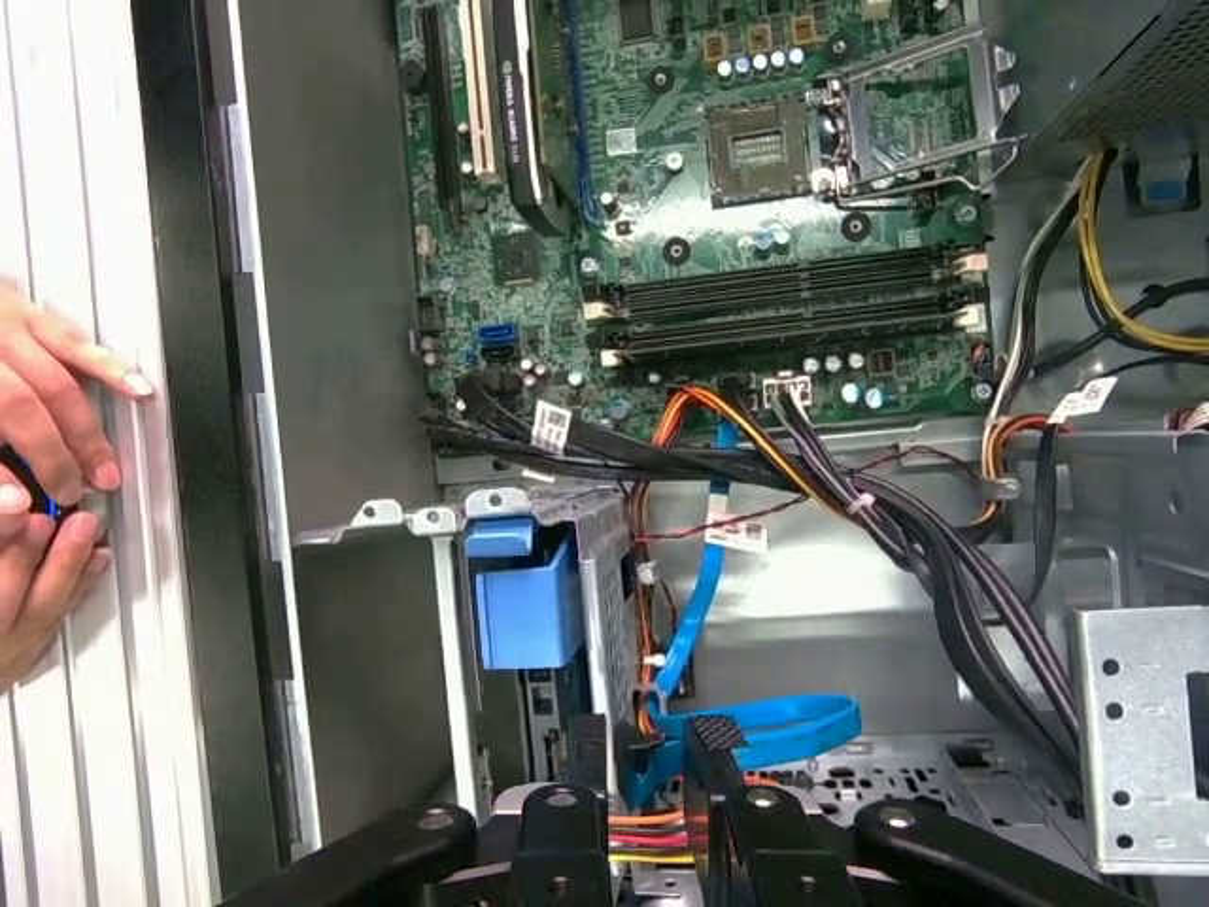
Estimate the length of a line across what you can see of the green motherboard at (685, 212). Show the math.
True size ≈ 24.5 cm
Edges: (414, 221), (984, 204)
Size in the image = √((984 − 414)² + (221 − 204)²) = 570 px
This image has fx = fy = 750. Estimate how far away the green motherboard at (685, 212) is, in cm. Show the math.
Depth = focal length × true size ÷ size in the image = 750 × 24.5 ÷ 570 = 32.2 cm
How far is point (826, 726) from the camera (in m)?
0.177
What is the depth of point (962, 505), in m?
0.314
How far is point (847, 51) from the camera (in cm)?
30.8
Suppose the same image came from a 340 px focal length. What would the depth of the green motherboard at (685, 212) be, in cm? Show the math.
Depth = focal length × true size ÷ size in the image = 340 × 24.5 ÷ 570 = 14.6 cm
